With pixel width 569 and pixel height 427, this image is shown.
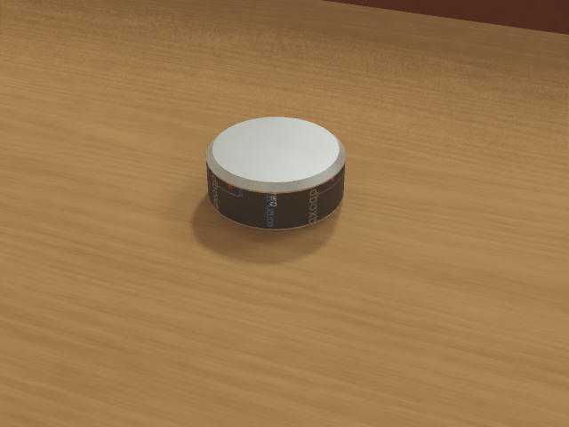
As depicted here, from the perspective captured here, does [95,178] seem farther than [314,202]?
Yes

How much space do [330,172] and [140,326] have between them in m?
0.14

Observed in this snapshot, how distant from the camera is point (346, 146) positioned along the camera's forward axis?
1.891 ft

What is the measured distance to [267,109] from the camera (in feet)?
2.03

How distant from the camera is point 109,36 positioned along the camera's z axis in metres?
0.73

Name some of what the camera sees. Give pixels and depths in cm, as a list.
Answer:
- can [276,173]: 48.2 cm

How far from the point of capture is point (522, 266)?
18.47 inches

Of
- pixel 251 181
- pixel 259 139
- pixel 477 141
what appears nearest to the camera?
pixel 251 181

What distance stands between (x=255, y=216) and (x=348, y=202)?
0.221 ft

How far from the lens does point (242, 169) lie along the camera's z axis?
48.6 centimetres

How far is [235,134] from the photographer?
0.52 meters

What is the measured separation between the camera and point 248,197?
18.88 inches

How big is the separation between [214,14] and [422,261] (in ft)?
1.28

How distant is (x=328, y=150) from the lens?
50.4cm

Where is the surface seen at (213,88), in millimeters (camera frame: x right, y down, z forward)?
(-55, -97, 647)

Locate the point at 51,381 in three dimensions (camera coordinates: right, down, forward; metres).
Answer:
(-0.111, 0.080, 0.398)

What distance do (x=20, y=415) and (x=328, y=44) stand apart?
43.9cm

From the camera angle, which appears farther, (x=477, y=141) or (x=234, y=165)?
(x=477, y=141)
